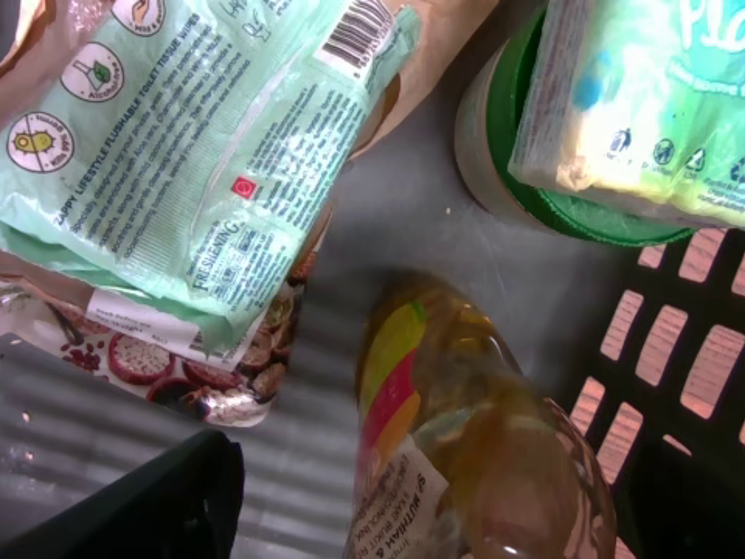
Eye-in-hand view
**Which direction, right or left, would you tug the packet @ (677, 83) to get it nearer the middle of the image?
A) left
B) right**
A

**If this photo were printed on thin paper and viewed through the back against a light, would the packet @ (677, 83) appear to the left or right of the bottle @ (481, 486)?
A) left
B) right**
A

